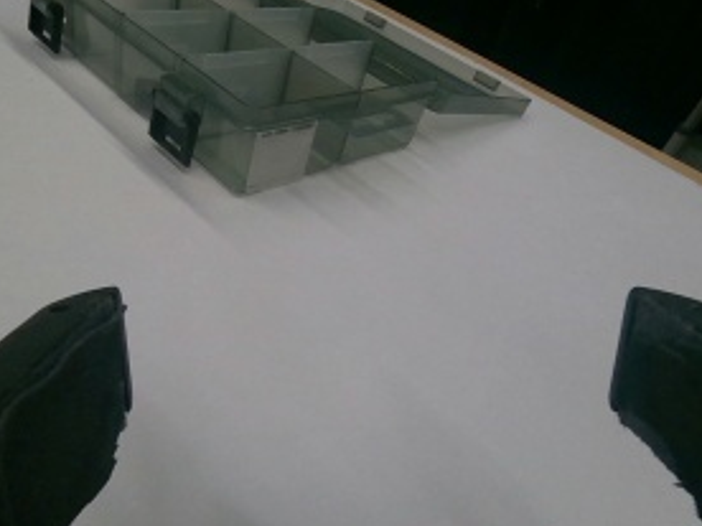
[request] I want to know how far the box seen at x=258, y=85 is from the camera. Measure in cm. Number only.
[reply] 26.6
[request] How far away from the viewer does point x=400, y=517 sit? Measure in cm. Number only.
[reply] 14.8
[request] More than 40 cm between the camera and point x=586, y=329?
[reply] no
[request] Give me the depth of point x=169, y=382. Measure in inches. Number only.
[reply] 6.2
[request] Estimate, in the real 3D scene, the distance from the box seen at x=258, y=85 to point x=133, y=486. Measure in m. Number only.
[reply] 0.194
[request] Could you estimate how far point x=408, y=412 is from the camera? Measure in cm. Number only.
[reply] 17.6
